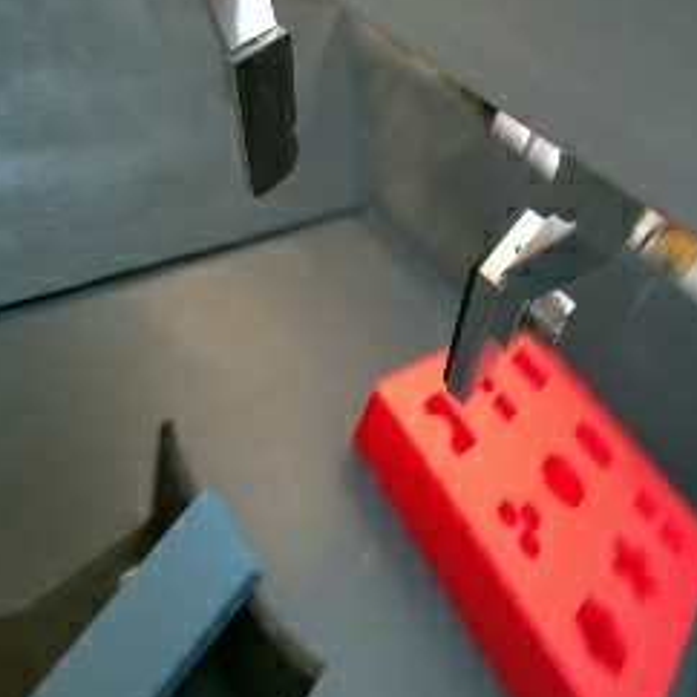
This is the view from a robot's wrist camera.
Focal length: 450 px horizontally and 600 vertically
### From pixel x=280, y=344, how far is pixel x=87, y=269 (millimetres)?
Roughly 164mm.

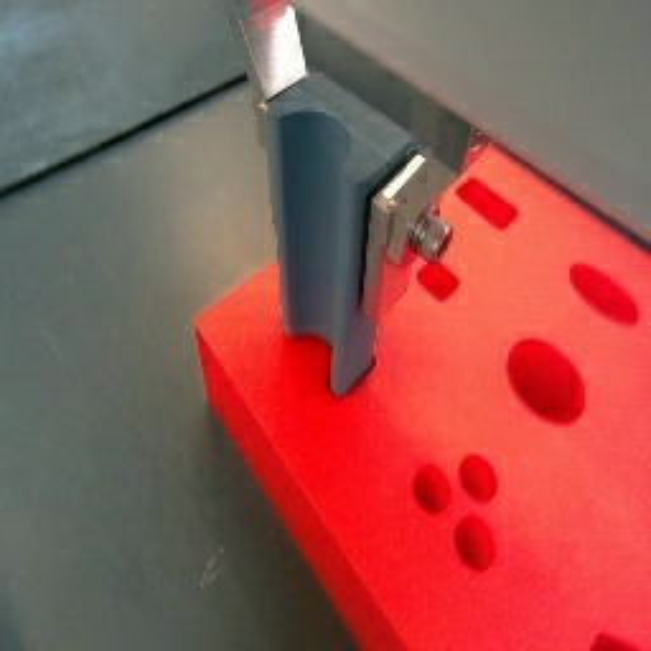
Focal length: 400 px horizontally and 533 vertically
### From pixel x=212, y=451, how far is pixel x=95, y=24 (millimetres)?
Roughly 294mm.

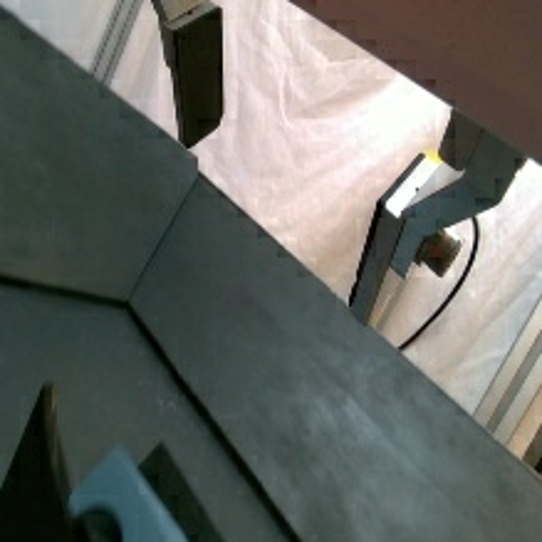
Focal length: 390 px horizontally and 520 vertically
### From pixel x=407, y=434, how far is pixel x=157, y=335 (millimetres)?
Roughly 279mm.

